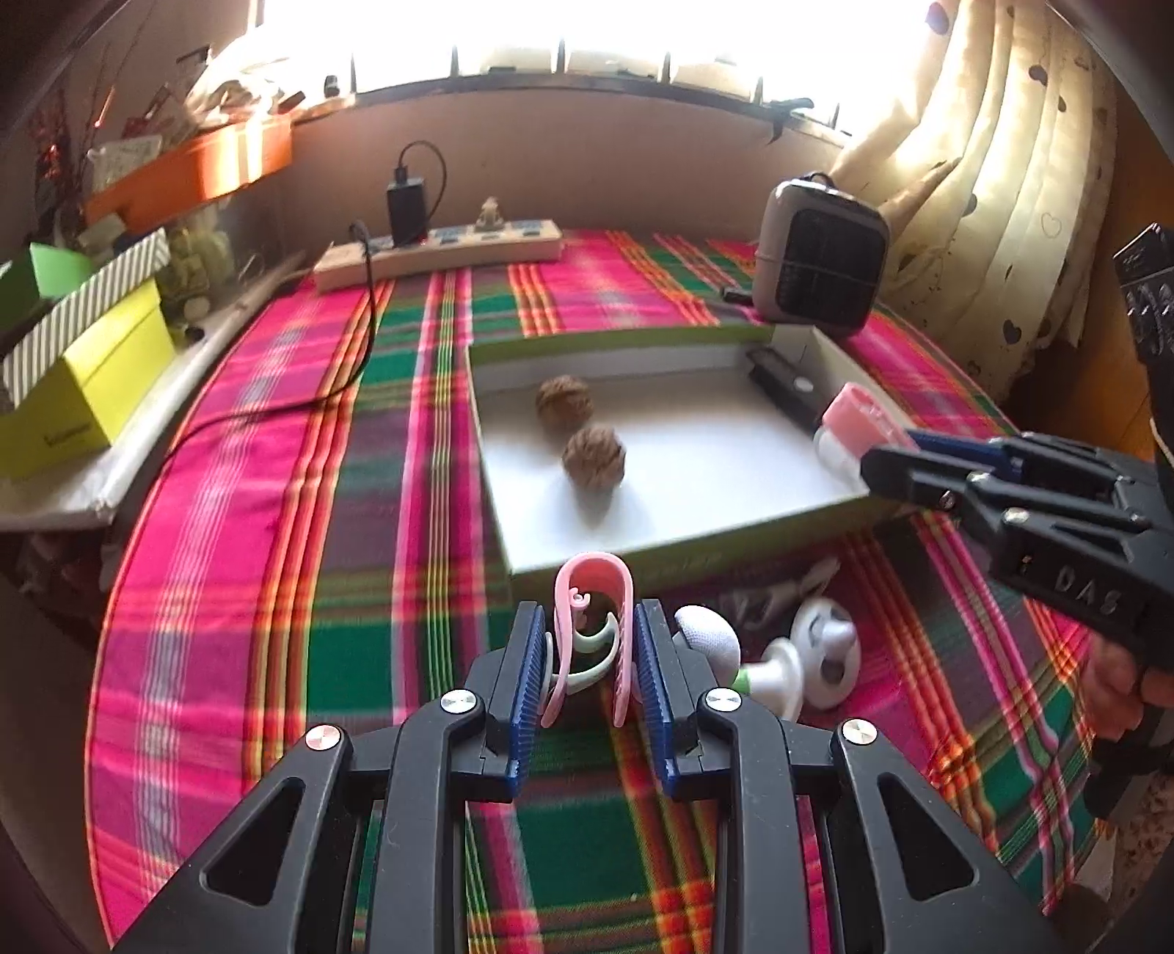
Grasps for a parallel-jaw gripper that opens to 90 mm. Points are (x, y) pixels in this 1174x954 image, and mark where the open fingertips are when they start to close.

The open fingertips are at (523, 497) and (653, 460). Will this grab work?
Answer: Yes

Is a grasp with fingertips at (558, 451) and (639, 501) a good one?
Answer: Yes

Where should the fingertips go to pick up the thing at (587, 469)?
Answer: [[538, 471], [644, 484]]

